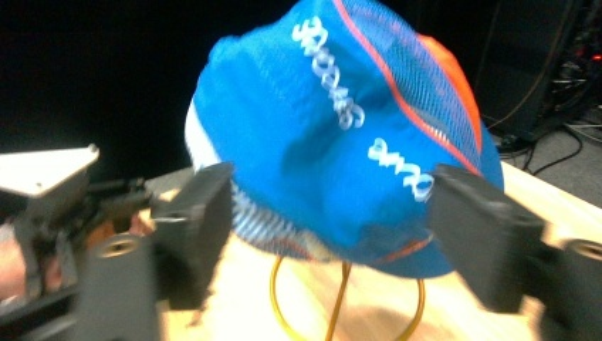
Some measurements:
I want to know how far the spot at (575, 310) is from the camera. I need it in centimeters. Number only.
5.5
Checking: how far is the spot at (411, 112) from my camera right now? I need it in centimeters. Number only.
15.1
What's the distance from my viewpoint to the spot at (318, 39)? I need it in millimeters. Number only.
143
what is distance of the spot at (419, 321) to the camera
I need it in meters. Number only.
0.285
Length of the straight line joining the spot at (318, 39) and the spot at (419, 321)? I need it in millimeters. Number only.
267
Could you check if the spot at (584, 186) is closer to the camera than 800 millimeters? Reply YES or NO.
NO
